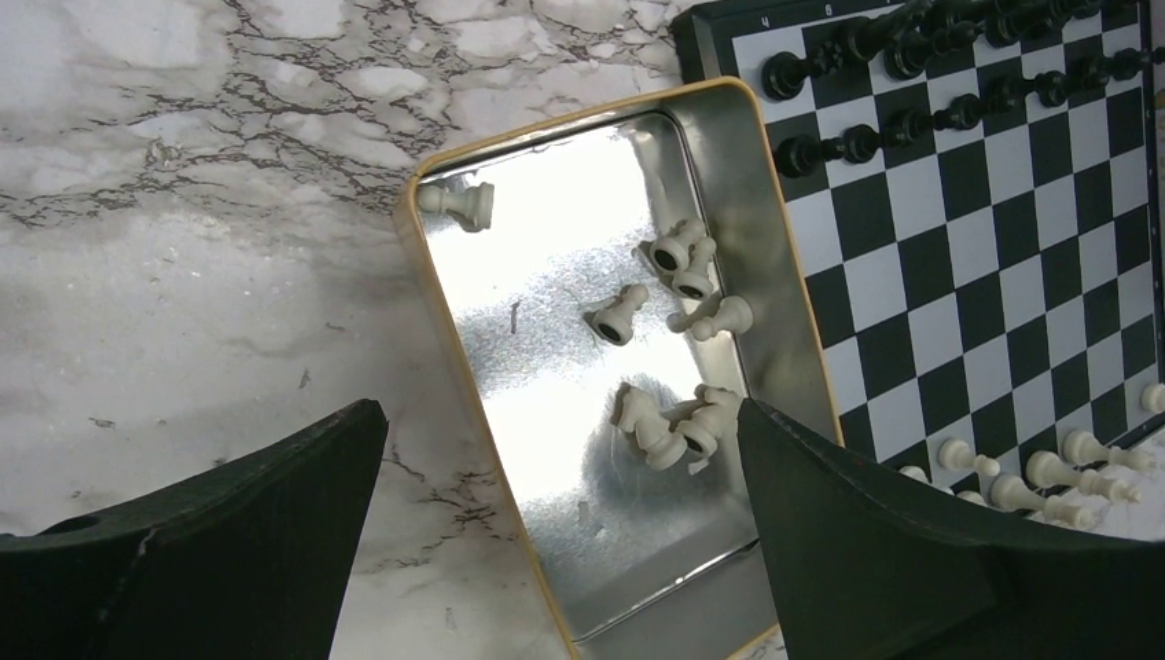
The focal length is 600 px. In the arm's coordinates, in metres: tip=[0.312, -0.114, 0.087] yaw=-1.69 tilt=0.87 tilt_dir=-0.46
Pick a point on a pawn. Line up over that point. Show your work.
Pawn: at (734, 315)
Where the gripper would land: (494, 377)
Gap right in the image ≈ 0.093 m
Gap up in the image ≈ 0.022 m
Image right, in the arm's axes = (cos(yaw), sin(yaw)) = (cos(-1.69), sin(-1.69)) = (-0.119, -0.993)
Image up, in the arm's axes = (-sin(yaw), cos(yaw)) = (0.993, -0.119)
Move = gap right × image right + gap up × image up = 0.093 × (-0.119, -0.993) + 0.022 × (0.993, -0.119) = (0.011, -0.095) m
New position = tip + move = (0.312, -0.114) + (0.011, -0.095) = (0.323, -0.209) m
Distance to move = √(0.011² + (-0.095)²) = 0.096 m
Lined up to begin with (within 0.02 m)? 0.096 ≥ 0.02, so no
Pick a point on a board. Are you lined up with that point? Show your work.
Board: at (977, 241)
Where the gripper would land: (494, 377)
Gap right in the image ≈ 0.227 m
Gap up in the image ≈ 0.055 m
Image right, in the arm's axes = (cos(yaw), sin(yaw)) = (cos(-1.69), sin(-1.69)) = (-0.119, -0.993)
Image up, in the arm's axes = (-sin(yaw), cos(yaw)) = (0.993, -0.119)
Move = gap right × image right + gap up × image up = 0.227 × (-0.119, -0.993) + 0.055 × (0.993, -0.119) = (0.028, -0.232) m
New position = tip + move = (0.312, -0.114) + (0.028, -0.232) = (0.340, -0.346) m
Distance to move = √(0.028² + (-0.232)²) = 0.234 m
Lined up (within 0.02 m)? 0.234 ≥ 0.02, so no
